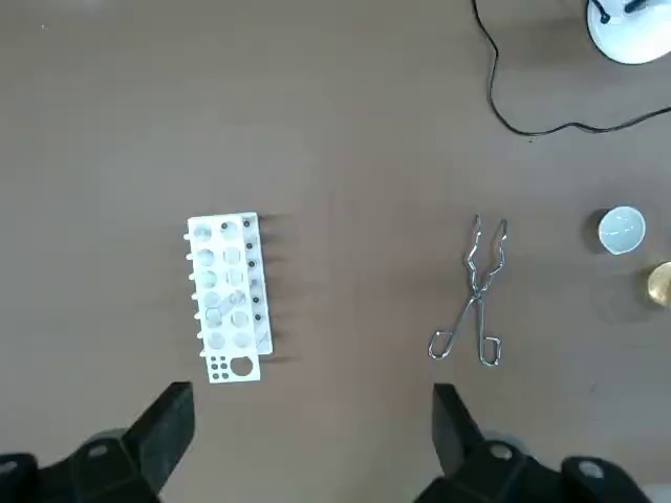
Quick one: the point at [351, 18] nearer the lens than the point at [424, 458]?
A. Yes
B. No
Answer: A
how far away is the point at [269, 407] from the point at [351, 18]
A. 60 cm
B. 30 cm
Answer: A
Please report the distance between the lens and the point at [536, 193].
A. 59 cm
B. 27 cm
C. 130 cm
Answer: A
How far off is the point at [286, 211] from whoever took this picture?
A. 132 cm
B. 28 cm
C. 289 cm
D. 60 cm
Answer: D
How far away from the viewer does the point at [290, 264] sit?
A. 62 cm
B. 43 cm
C. 21 cm
D. 30 cm
Answer: A
What is the Euclidean distance between the point at [286, 211] and the point at [424, 458]?
A. 46 cm
B. 22 cm
Answer: A
